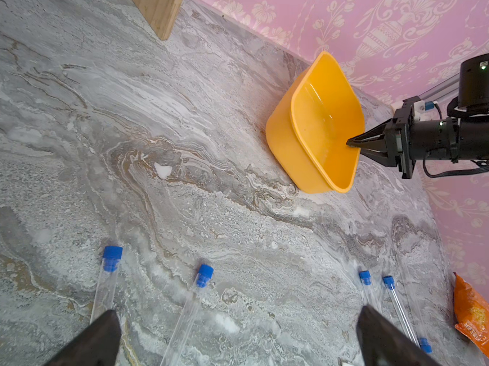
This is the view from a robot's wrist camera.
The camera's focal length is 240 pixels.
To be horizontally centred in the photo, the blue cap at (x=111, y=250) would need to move right.
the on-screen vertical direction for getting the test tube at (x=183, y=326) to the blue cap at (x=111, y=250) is up
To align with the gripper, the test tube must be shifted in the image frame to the right.
